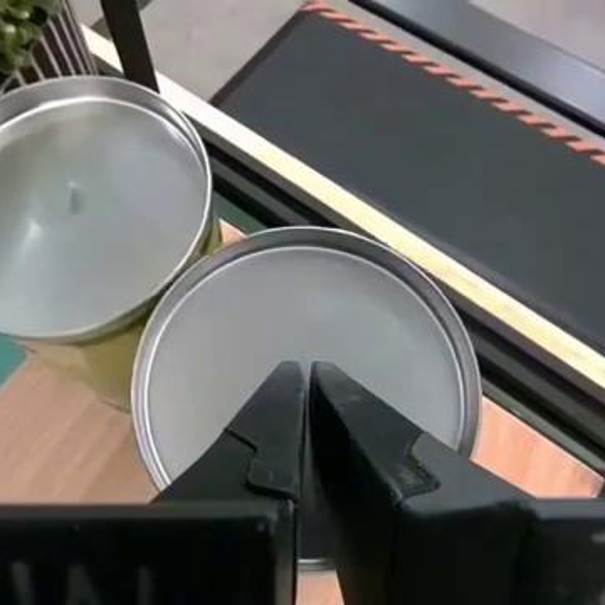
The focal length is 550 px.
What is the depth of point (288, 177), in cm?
24.4
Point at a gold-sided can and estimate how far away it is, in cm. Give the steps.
Location: (66, 200)
Opposite edges: (1, 334), (142, 87)
Size in pixels = √((142 - 1)² + (334 - 87)²) = 284 px
Actual size ≈ 6.4 cm
Depth = focal length × actual size / size in pixels = 550 × 6.4 / 284 = 12.4 cm
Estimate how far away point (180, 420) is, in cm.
10.8
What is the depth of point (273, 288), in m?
0.119
